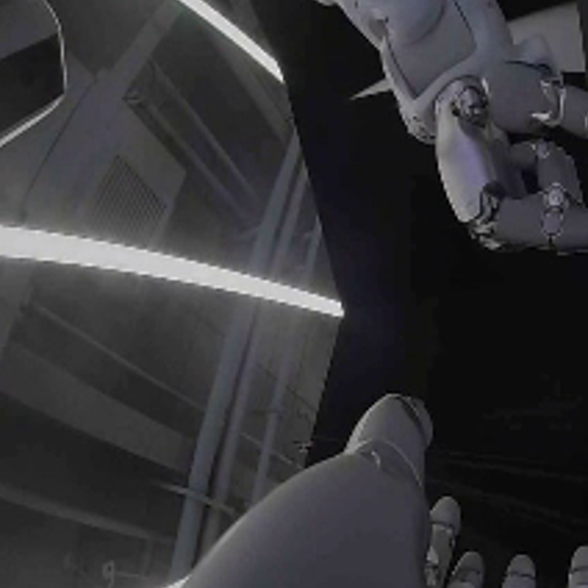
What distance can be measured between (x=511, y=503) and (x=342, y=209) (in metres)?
1.202

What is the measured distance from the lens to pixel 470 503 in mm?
982

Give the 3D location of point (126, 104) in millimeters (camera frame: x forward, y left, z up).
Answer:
(2387, 1104, 1054)

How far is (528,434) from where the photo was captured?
0.996 m

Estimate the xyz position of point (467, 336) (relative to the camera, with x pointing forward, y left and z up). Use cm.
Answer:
(137.8, -67.5, -10.9)

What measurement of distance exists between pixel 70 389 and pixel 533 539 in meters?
2.275

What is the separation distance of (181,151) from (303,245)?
115.6cm

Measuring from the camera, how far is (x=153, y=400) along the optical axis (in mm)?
2285

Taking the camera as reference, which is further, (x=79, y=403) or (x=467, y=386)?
(x=79, y=403)

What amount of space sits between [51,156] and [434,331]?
2.223m

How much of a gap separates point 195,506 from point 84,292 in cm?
121.0

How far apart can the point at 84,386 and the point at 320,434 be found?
4.588ft

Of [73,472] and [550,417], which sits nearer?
[550,417]

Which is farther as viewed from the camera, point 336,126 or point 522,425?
point 336,126

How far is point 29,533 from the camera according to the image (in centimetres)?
178.3

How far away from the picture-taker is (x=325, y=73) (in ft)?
4.901

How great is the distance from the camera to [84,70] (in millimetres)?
2215

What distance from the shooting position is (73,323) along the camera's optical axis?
2047 millimetres

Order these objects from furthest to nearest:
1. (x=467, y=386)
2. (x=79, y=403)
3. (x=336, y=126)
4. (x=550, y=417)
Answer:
(x=79, y=403), (x=336, y=126), (x=467, y=386), (x=550, y=417)

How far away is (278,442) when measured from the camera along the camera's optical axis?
106.79 inches

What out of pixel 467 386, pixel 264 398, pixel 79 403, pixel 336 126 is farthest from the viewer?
pixel 264 398

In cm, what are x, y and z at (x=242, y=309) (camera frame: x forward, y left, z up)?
(264.7, 35.7, -7.6)

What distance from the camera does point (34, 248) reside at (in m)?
1.416
